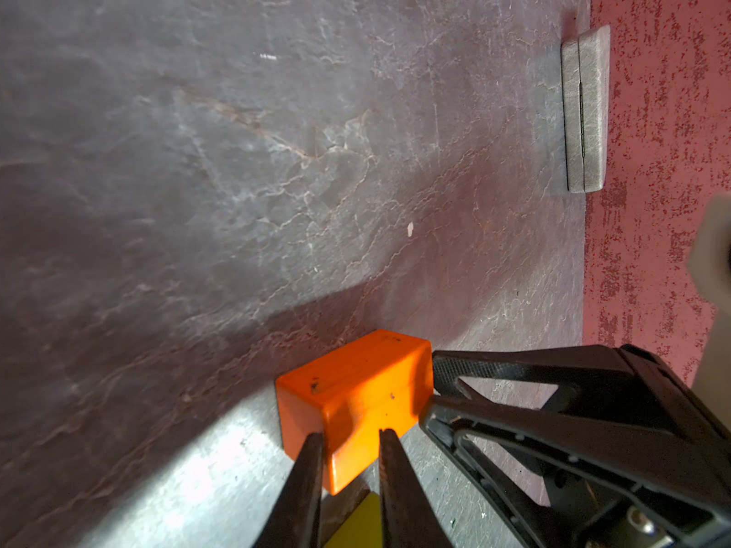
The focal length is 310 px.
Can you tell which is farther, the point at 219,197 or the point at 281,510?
the point at 219,197

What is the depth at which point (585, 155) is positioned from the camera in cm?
37.5

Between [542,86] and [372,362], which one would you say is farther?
[542,86]

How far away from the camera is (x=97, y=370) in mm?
75

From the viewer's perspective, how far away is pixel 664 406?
0.117 meters

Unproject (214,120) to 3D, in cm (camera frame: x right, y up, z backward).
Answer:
(-4.7, 4.4, -9.2)

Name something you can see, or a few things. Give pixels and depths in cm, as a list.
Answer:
- orange block (358, 379): 10.8 cm

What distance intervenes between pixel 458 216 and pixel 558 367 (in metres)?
0.104

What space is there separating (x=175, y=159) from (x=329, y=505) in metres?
0.139

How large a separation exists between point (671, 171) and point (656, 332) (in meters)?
0.230

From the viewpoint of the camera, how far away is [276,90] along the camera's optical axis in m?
0.106

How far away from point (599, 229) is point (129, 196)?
633 millimetres

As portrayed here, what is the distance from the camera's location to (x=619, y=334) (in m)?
0.541

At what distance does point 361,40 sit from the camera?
134mm

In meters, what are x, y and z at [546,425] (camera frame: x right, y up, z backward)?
(0.060, -0.048, -0.106)

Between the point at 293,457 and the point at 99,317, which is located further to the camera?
the point at 293,457

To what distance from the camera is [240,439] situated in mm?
103

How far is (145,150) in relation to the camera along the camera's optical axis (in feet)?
0.262
